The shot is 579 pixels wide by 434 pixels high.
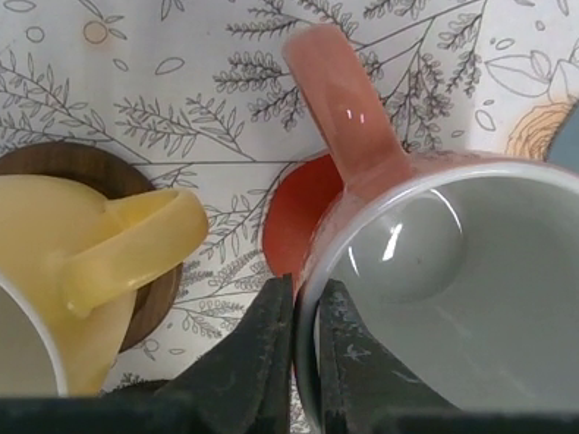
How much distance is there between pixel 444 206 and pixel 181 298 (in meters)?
0.114

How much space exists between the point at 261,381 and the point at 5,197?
0.123 meters

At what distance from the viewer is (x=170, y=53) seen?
235 mm

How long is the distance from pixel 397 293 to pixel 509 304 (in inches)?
1.77

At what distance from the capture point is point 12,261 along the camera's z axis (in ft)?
0.487

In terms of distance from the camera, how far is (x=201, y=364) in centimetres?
9.3

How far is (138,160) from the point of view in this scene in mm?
246

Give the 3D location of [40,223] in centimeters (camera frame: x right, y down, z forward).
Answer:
(-6.7, 0.2, 17.3)

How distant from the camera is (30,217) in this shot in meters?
0.171

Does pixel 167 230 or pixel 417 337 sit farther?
pixel 417 337

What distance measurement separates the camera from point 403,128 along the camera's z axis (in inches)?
9.38

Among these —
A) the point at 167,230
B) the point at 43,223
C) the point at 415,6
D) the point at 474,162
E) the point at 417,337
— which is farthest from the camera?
the point at 415,6

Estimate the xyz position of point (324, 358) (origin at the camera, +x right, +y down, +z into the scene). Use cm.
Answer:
(0.5, 2.2, 9.6)

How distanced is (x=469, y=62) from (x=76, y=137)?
151 millimetres

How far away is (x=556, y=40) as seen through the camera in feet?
0.747

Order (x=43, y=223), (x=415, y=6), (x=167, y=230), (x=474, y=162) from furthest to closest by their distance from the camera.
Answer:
(x=415, y=6), (x=43, y=223), (x=167, y=230), (x=474, y=162)

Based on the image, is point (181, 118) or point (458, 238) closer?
point (458, 238)

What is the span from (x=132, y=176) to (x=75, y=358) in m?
0.104

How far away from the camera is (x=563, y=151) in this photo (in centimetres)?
23.7

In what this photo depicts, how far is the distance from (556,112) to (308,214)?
0.335ft

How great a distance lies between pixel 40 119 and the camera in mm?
243

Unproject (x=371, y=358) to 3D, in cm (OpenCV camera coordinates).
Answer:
(1.2, 2.1, 9.4)
